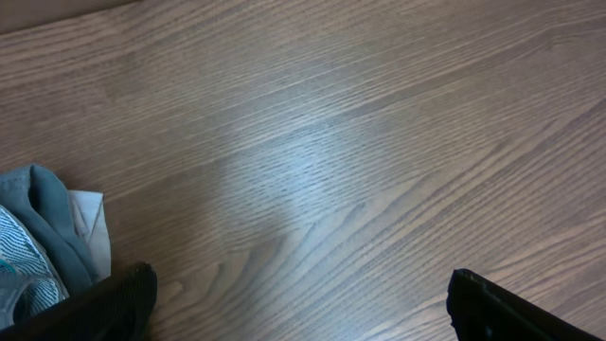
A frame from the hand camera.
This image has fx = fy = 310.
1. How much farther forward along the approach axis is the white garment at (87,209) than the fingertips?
0.133 meters
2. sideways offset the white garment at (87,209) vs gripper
left by 0.172 meters
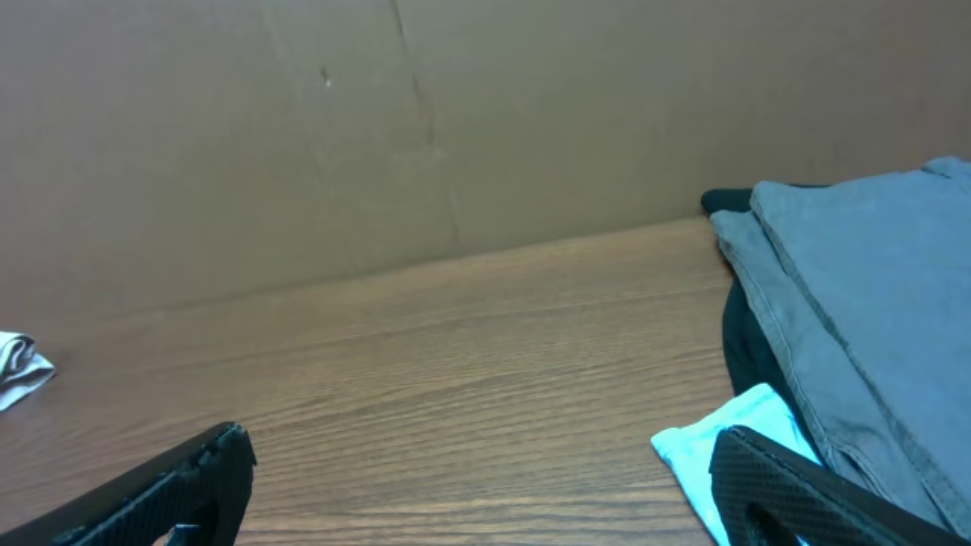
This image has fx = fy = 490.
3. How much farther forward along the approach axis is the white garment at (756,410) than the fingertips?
0.170 meters
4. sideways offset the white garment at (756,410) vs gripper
right by 0.170 meters
